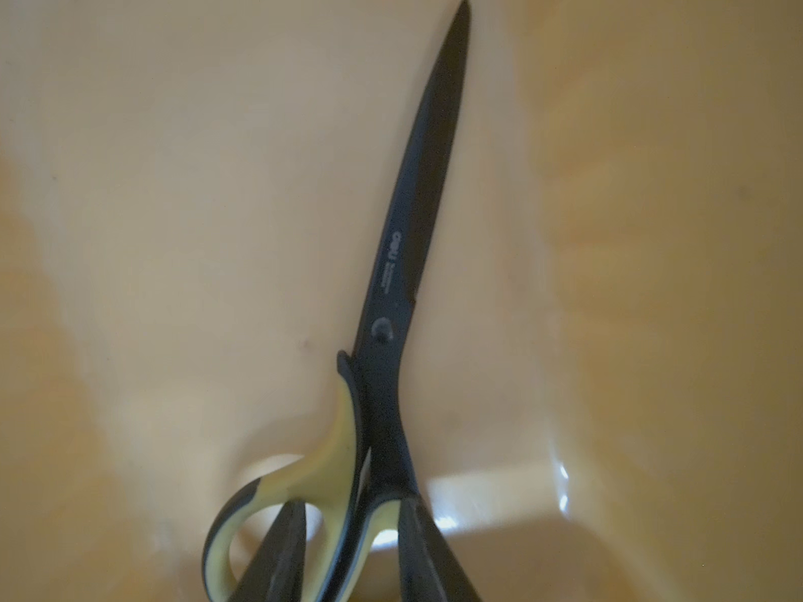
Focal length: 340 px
Operator: In this image, how far are the gripper's fingertips from the yellow-and-black-handled scissors? I need it in centimetres.
Robot: 0.8 centimetres
